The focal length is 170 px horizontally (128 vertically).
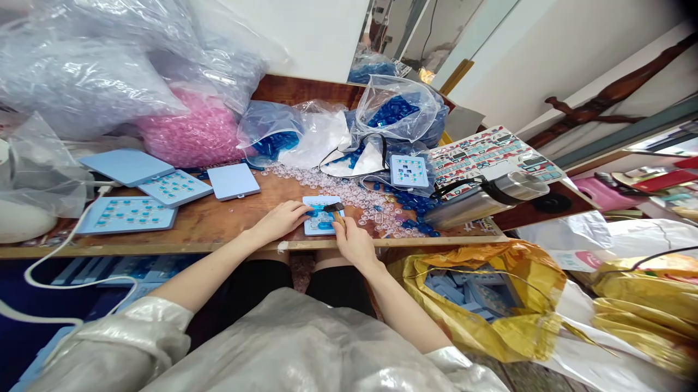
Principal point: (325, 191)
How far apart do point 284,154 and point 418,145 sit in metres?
0.424

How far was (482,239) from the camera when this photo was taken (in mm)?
456

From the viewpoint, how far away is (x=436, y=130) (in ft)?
1.698

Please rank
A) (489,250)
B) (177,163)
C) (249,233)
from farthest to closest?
(489,250)
(177,163)
(249,233)

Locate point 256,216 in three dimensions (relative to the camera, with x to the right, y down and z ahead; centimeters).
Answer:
(-16.3, 7.9, 40.9)

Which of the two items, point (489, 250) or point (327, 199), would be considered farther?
point (489, 250)

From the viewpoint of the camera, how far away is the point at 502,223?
0.476 m

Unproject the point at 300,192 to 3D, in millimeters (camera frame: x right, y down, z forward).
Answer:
(-67, 4, 473)

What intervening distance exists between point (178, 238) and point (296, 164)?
351 millimetres

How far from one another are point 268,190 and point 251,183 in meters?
0.049

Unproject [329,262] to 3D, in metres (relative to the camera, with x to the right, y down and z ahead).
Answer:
(0.010, 0.258, 0.471)

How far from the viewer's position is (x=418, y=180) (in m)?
0.484

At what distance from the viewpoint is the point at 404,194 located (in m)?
0.501

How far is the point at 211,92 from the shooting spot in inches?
17.59

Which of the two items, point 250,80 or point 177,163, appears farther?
point 250,80

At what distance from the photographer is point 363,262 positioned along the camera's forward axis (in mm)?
292

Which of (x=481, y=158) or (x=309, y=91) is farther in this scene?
(x=309, y=91)

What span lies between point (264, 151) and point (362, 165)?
31.0 cm

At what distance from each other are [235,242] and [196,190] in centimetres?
21.9

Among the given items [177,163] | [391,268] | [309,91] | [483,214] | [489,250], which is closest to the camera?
[483,214]

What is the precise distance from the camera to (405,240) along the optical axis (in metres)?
0.408

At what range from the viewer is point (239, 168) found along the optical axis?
469mm

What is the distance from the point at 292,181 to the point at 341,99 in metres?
0.498
